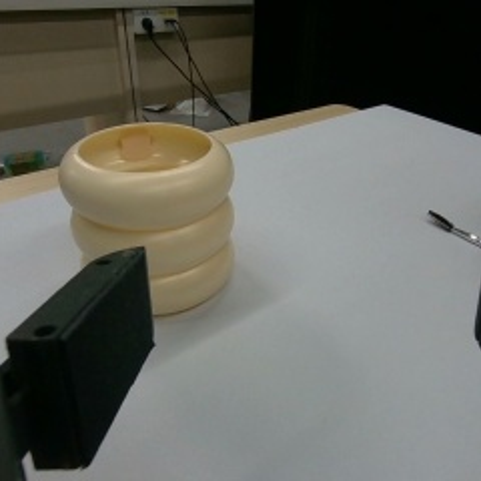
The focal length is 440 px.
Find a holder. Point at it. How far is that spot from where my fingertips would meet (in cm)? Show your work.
Where the fingertips would meet: at (317, 269), depth ≈ 11.4 cm
Holder: at (147, 209), depth ≈ 23.2 cm
Ahead = object depth − fingertip depth = 23.2 − 11.4 = 11.8 cm
Right of the fingertips ≈ -8.1 cm
Down from the fingertips ≈ -2.4 cm
Distance = √(ahead² + right² + down²) = √(11.8² + (-8.1)² + (-2.4)²) = 14.5 cm
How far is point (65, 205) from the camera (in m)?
0.393
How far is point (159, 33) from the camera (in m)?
1.594
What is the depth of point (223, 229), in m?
0.276
